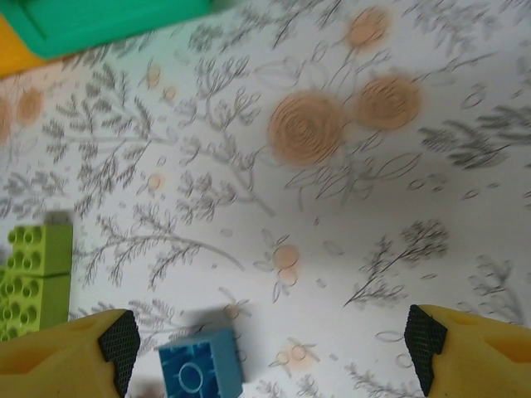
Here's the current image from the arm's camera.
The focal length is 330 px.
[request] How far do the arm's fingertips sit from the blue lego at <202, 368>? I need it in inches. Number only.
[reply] 3.1
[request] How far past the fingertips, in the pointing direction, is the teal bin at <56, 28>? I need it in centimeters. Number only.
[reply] 13.9
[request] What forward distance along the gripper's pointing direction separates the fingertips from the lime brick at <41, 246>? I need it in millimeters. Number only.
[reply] 102
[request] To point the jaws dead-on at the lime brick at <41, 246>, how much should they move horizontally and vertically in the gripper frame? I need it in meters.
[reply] left: 0.143, then down: 0.041
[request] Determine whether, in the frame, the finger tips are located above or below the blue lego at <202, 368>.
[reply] above
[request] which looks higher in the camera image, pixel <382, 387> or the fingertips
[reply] the fingertips
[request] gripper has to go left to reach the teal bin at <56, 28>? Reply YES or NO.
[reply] YES
